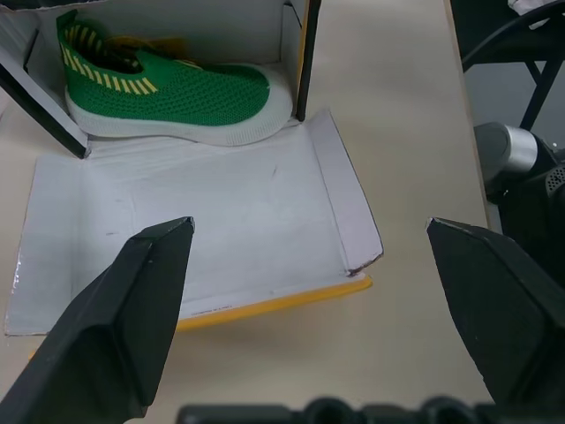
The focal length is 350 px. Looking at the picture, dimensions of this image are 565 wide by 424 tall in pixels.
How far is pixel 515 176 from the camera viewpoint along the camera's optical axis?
39.8 cm

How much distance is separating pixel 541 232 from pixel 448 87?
0.194m

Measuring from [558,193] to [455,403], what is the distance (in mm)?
391

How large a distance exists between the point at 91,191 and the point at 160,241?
17.3cm

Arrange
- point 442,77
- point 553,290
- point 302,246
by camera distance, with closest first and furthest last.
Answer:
point 553,290, point 302,246, point 442,77

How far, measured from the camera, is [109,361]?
62 millimetres

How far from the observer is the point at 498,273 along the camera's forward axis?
0.233 feet

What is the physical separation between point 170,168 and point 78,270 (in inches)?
3.23

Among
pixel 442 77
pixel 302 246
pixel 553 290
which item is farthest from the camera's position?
pixel 442 77

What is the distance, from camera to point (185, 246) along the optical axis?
0.096 m

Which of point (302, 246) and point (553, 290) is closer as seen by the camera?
point (553, 290)

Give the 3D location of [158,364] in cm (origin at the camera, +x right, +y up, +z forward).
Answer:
(-2.7, -3.3, 7.5)

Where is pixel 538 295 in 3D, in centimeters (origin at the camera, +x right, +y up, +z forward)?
(4.7, -1.5, 6.2)

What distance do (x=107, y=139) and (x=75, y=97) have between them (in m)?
0.032

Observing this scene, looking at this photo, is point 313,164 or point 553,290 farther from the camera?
point 313,164

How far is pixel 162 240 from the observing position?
0.256 ft

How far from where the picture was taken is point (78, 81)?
0.722 ft

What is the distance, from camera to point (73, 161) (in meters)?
0.227

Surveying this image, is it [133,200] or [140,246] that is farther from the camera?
[133,200]

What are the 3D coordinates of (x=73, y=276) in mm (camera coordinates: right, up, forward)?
(-114, -35, 188)

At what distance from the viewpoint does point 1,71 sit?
18.3cm

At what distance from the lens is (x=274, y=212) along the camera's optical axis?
21.3 centimetres

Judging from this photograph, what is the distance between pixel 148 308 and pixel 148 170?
0.575ft
